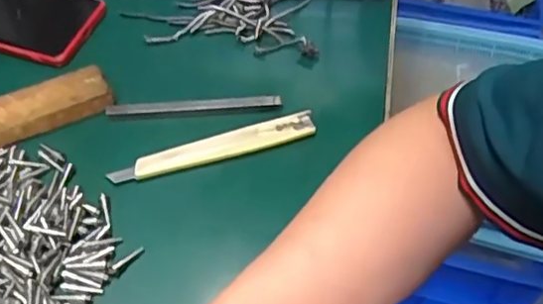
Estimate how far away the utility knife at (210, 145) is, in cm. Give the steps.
Edge pixels: (107, 178), (313, 122)
Physical span across the view ≈ 14.6 cm
Apparent span = sqrt((313 - 107)^2 + (178 - 122)^2) = 213 px
Focal length ≈ 620 px
Depth = focal length * physical span / apparent span = 620 * 14.6 / 213 = 42.5 cm
